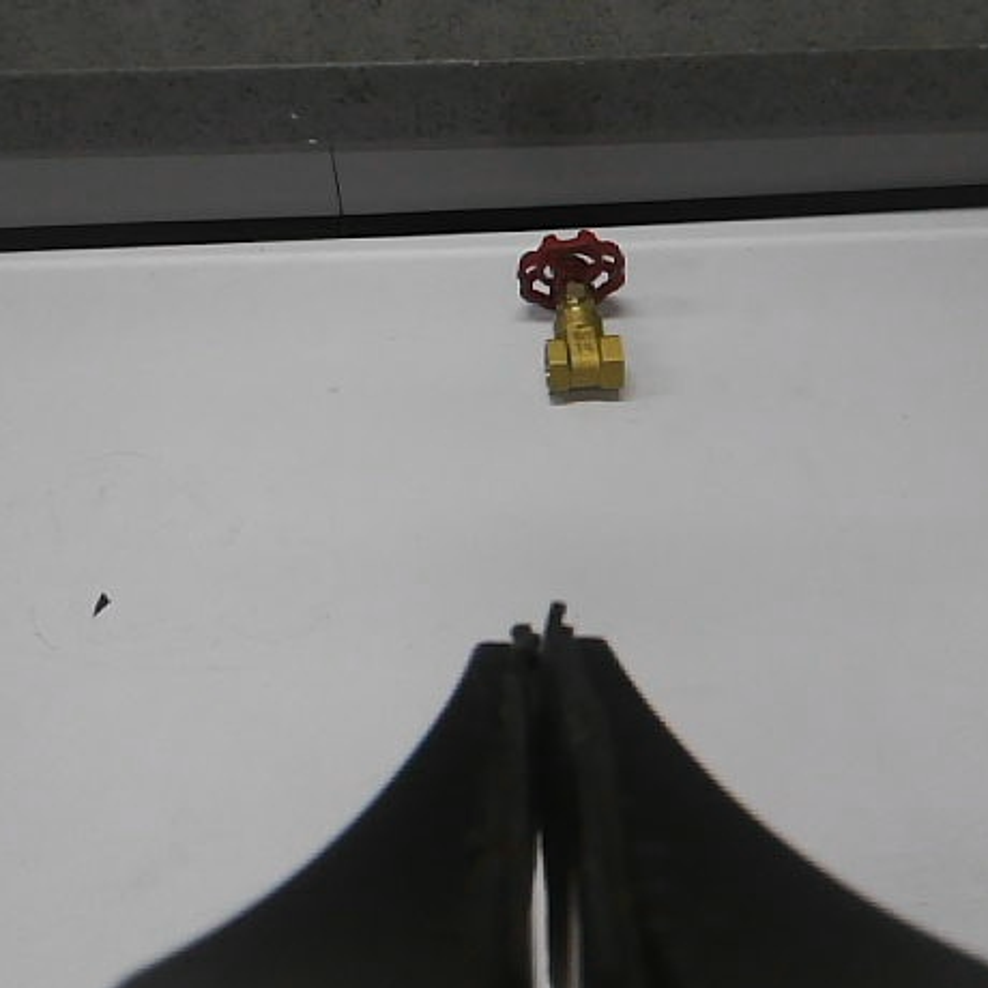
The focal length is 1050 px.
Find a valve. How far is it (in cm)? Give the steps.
Pixel: (572, 273)
Opposite edges: (571, 239), (571, 391)
Apparent size = 391 - 239 = 152 px
Real size ≈ 7.2 cm
Depth = focal length · real size / apparent size = 1050 · 7.2 / 152 = 49.7 cm
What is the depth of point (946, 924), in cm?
32.4
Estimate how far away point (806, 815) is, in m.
0.347
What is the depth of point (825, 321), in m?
0.513
